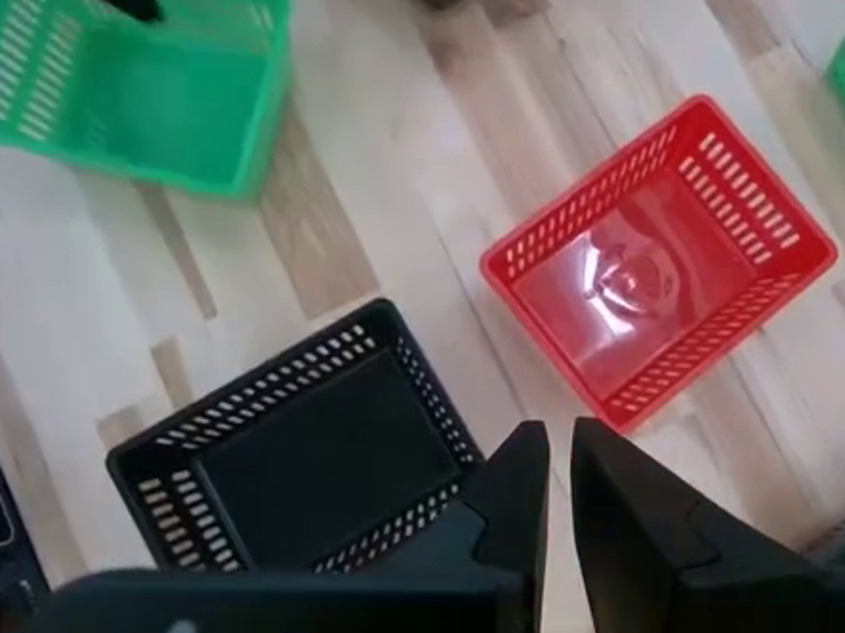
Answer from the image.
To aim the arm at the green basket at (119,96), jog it 24.2 cm to the left and 6.5 cm up.
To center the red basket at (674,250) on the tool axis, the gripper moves 9.5 cm to the right and 2.5 cm down.
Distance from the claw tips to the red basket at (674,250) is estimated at 29.2 cm.
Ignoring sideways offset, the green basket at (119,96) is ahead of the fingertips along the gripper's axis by 30.4 cm.
